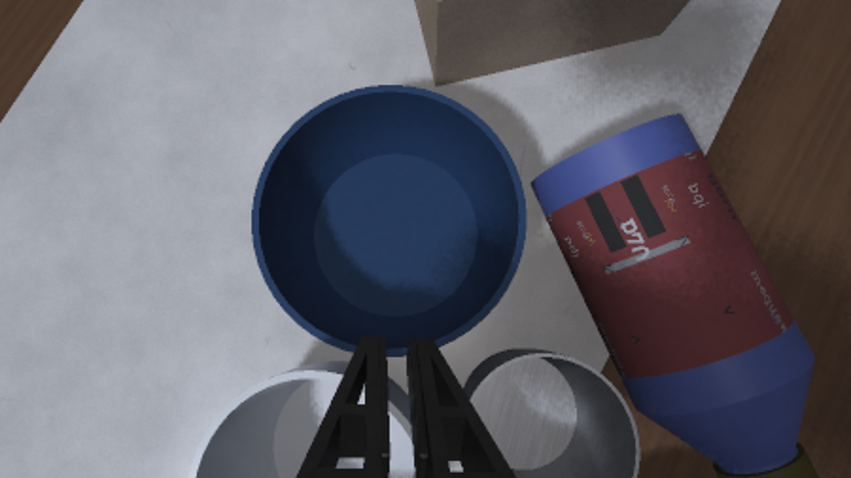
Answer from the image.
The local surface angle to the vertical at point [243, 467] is 4 deg.
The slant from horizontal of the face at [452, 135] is 81 deg.
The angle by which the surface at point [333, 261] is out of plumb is 90 deg.
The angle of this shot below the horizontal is 83 deg.
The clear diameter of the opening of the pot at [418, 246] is 9.6 centimeters.
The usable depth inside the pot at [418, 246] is 5.1 centimeters.
